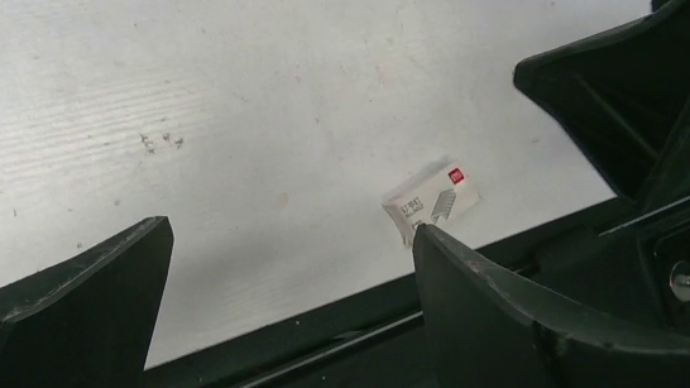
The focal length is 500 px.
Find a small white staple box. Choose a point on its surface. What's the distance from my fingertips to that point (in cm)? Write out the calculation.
Where the fingertips would meet: at (290, 233), depth ≈ 14.9 cm
Small white staple box: at (440, 192), depth ≈ 30.0 cm
Forward = object depth − fingertip depth = 30.0 − 14.9 = 15.1 cm
Right of the fingertips ≈ 8.5 cm
Down from the fingertips ≈ -0.7 cm
Straight-line distance = √(forward² + right² + down²) = √(15.1² + 8.5² + (-0.7)²) = 17.3 cm
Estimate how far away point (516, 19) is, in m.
0.342
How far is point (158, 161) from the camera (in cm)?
27.3
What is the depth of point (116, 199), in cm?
26.6
